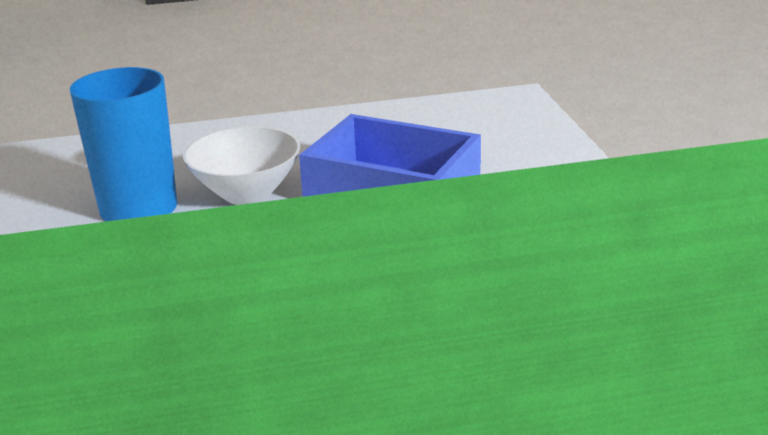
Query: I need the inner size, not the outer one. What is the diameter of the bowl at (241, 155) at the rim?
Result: Approximately 0.10 m
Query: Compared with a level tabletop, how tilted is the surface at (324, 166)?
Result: Approximately 90°
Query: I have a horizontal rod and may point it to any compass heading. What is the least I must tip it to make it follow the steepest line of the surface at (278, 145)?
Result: Approximately 59°
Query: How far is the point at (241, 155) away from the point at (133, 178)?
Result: Approximately 0.12 m
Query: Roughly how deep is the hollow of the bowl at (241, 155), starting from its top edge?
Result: Approximately 0.04 m
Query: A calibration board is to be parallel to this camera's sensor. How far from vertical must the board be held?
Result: Approximately 29°
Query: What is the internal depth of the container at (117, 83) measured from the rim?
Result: Approximately 0.12 m
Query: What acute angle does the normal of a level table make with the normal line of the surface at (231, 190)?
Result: Approximately 54°
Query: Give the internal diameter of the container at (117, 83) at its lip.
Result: Approximately 0.07 m
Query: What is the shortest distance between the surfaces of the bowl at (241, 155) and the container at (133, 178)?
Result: Approximately 0.01 m
